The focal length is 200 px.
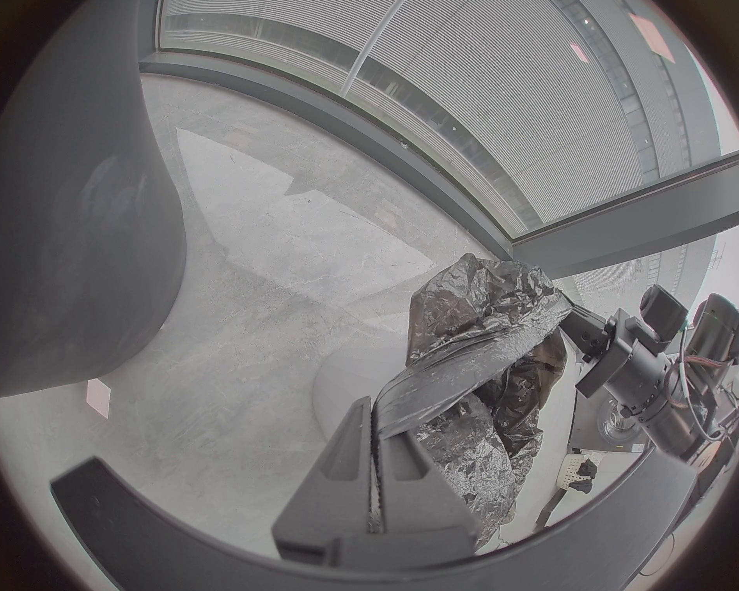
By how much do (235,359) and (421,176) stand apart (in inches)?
21.07

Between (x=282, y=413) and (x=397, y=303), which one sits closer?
(x=282, y=413)

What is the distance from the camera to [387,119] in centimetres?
39.8

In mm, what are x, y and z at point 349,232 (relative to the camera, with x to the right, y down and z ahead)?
(-37, -116, 364)

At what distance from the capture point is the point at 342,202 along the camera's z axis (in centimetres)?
36.6

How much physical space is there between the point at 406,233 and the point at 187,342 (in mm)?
442

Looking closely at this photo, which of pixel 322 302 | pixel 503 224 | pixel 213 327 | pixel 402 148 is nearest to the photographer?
pixel 213 327

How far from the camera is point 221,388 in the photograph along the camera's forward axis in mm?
232

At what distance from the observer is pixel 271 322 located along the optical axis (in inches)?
11.08

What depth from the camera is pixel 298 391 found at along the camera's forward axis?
282 mm

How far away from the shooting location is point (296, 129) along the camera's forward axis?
344 mm

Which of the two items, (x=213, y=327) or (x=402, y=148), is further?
(x=402, y=148)

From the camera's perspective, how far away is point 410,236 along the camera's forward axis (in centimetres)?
43.4

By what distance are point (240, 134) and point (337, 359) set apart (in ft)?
1.510

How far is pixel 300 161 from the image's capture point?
33.8 centimetres

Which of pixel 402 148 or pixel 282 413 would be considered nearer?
pixel 282 413

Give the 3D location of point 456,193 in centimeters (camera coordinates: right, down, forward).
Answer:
(24.2, -28.5, 50.2)

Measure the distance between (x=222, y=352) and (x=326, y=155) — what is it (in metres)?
0.409

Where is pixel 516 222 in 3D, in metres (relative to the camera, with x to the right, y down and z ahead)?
(0.486, -0.242, 0.561)

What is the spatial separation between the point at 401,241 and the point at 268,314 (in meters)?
0.291

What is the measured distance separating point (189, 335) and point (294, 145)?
0.386m

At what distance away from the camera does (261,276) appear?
0.285 metres

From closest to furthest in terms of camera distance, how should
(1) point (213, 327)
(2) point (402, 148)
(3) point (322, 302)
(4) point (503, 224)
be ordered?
(1) point (213, 327)
(3) point (322, 302)
(2) point (402, 148)
(4) point (503, 224)
